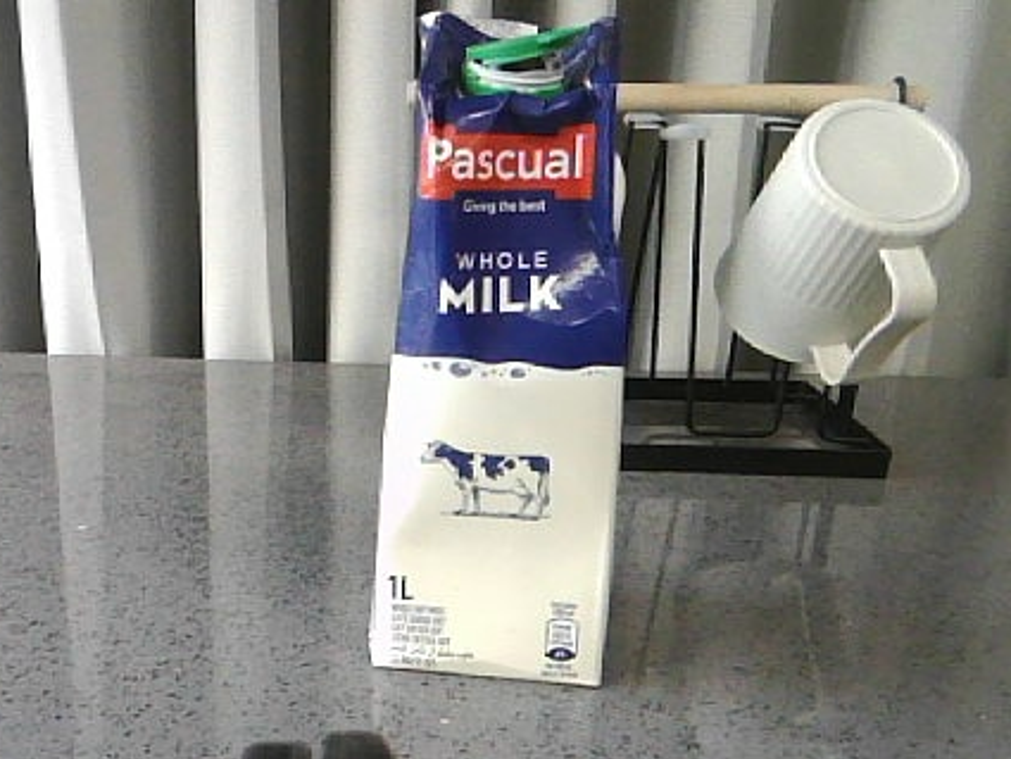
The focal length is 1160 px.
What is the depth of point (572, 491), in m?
0.359
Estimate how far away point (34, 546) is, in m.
0.482
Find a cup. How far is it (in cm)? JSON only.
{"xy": [824, 279], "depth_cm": 51.0}
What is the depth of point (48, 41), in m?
0.700
